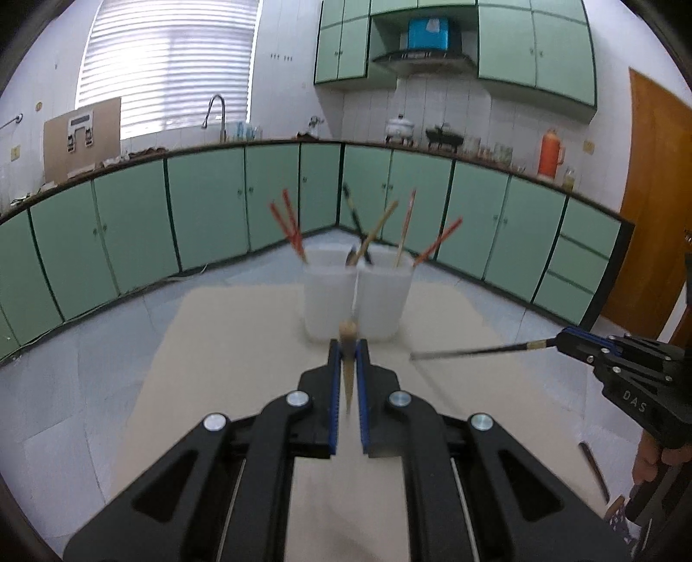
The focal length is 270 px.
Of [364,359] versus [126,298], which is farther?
[126,298]

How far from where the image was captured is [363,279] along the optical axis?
341mm

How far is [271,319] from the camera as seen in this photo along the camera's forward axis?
1.377 ft

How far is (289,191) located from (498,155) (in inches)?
56.22

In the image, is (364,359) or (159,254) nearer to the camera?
(364,359)

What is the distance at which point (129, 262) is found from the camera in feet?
3.63

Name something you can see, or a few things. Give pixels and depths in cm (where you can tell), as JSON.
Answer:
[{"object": "cups", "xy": [355, 298], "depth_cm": 37.3}, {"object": "table", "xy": [242, 346], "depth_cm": 36.0}, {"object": "black chopstick", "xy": [472, 351]}]

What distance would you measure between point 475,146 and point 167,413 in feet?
6.05

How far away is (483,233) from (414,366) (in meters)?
1.42

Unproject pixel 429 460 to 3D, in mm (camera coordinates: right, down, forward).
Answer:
(20, 43, 53)

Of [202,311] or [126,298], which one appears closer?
[202,311]

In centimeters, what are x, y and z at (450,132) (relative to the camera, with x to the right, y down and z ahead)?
(71.4, -105.4, 153.6)

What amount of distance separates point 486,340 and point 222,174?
1535mm

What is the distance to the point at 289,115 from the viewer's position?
6.669 feet

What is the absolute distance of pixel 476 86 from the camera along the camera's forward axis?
4.870ft

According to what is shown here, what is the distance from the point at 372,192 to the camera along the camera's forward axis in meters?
1.96

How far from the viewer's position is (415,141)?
2.07 metres

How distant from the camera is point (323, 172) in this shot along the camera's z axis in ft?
6.40
